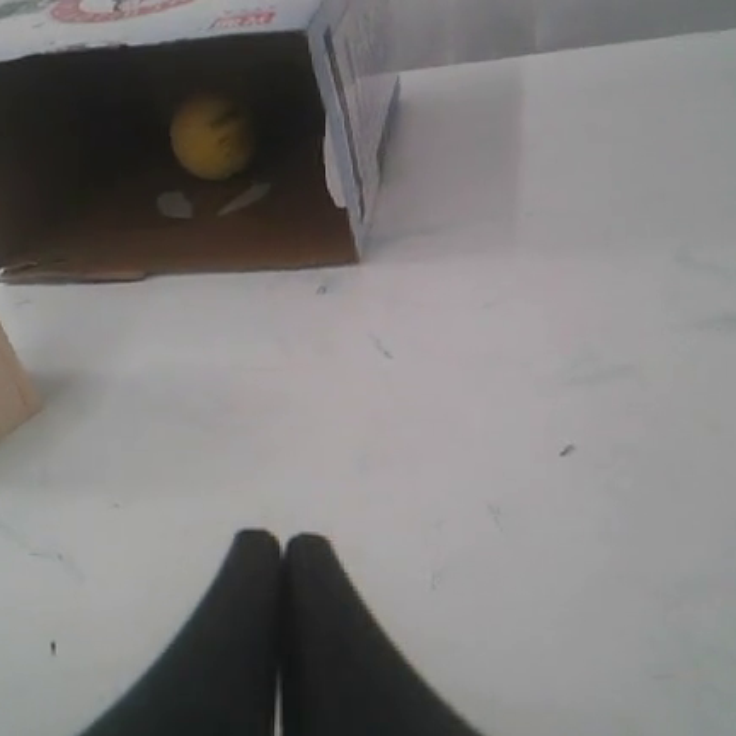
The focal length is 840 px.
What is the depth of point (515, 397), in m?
0.355
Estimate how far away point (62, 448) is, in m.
0.397
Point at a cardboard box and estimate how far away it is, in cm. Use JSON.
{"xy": [40, 109], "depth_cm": 57.4}
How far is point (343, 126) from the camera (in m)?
0.437
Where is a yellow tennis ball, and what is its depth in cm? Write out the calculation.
Position in the image: (210, 126)
Edge pixels: (212, 94), (212, 179)
Span in the image = 179 − 94 = 85 px
Real span ≈ 5.6 cm
Depth = focal length × real span / span in the image = 840 × 5.6 / 85 = 55.3 cm
